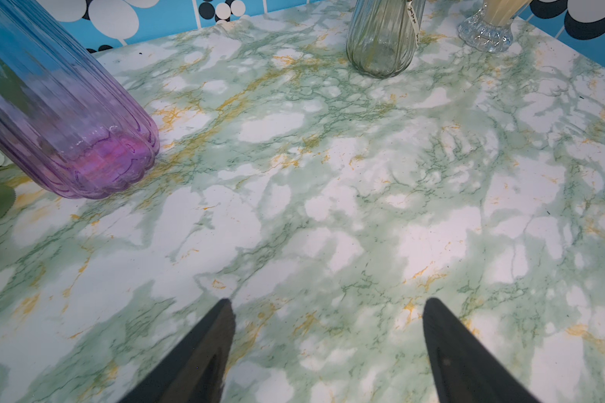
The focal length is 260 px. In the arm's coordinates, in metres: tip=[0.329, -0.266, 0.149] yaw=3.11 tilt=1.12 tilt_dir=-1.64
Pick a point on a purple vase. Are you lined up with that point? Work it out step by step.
Purple vase: pixel (25, 83)
Going straight down, the gripper lands at: (312, 345)
Error right in the image: about -0.208 m
Error up in the image: about 0.135 m
Image right, in the arm's axes = (cos(yaw), sin(yaw)) = (cos(3.11), sin(3.11)) = (-1.000, 0.032)
Image up, in the arm's axes = (-sin(yaw), cos(yaw)) = (-0.032, -1.000)
Move = error right * image right + error up * image up = -0.208 * (-1.000, 0.032) + 0.135 * (-0.032, -1.000) = (0.204, -0.142) m
Goal = tip + move = (0.329, -0.266) + (0.204, -0.142) = (0.533, -0.408) m
Length of the move = sqrt(0.204^2 + (-0.142)^2) = 0.249 m
Lined up (within 0.02 m)? 0.249 >= 0.02, so no
